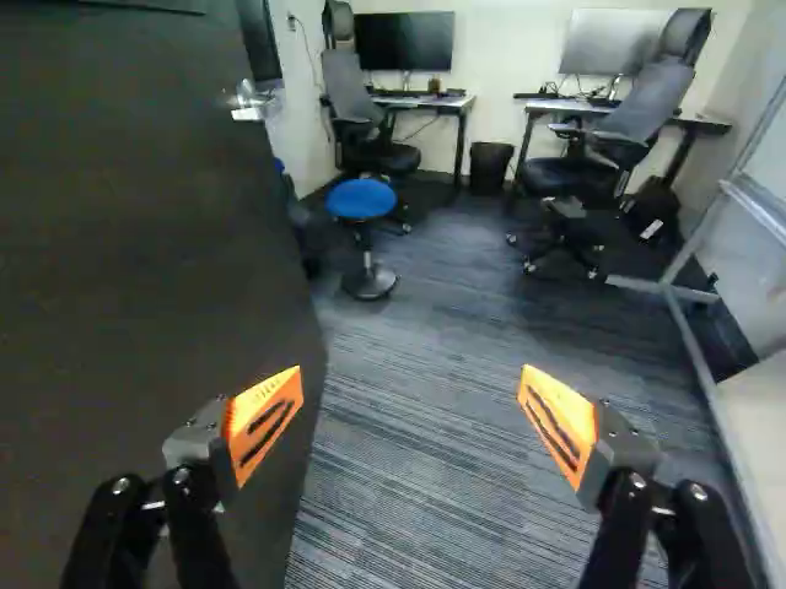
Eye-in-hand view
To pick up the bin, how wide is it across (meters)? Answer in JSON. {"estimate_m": 0.30}
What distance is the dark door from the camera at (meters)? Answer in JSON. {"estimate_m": 0.36}
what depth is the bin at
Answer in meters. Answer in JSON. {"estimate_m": 2.50}
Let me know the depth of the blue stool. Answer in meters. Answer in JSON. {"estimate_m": 1.34}
